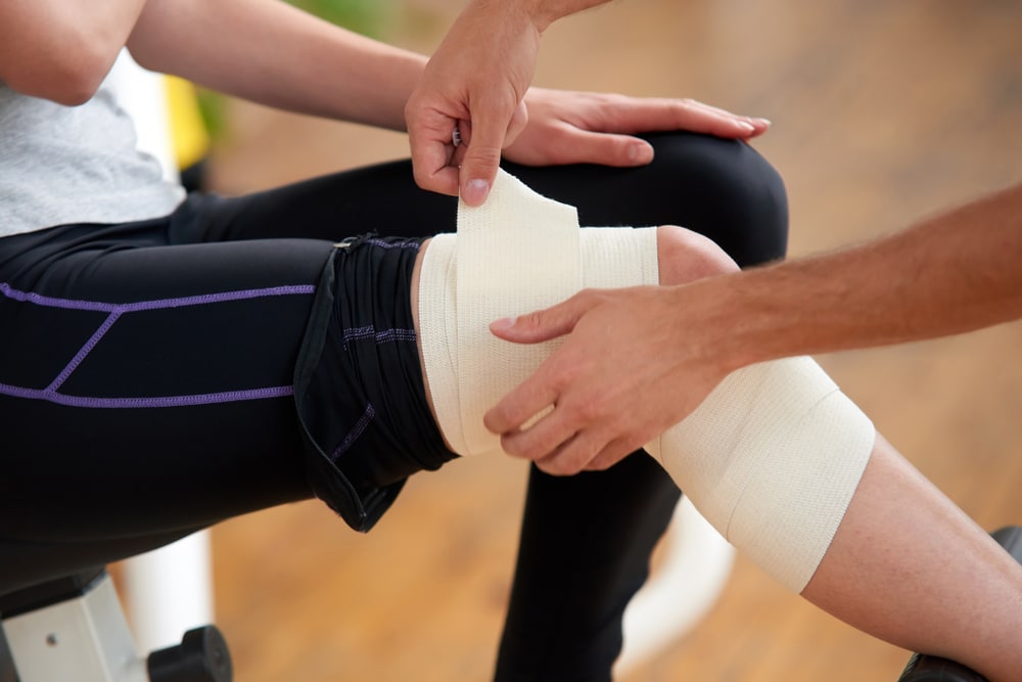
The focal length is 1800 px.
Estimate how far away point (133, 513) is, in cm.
115.5
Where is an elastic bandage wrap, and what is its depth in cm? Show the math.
Pixel: (713, 453)
Opposite edges: (428, 247), (845, 508)
Apparent span = √((845 − 428)² + (508 − 247)²) = 492 px
Physical span ≈ 31.0 cm
Distance from the camera = focal length × physical span / apparent span = 1800 × 31.0 / 492 = 113.4 cm
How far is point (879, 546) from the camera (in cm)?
110.7
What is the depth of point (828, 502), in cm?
111.0
